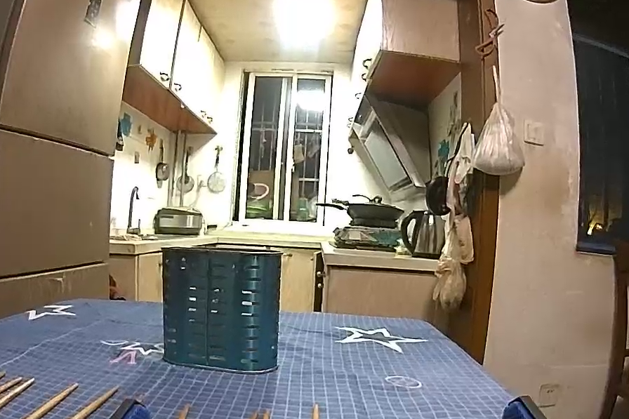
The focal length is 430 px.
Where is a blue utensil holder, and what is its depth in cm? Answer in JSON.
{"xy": [221, 295], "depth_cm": 48.2}
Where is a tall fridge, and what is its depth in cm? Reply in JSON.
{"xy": [22, 35], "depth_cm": 72.8}
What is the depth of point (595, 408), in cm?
151.8
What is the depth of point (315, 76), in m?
3.54
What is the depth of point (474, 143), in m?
1.46
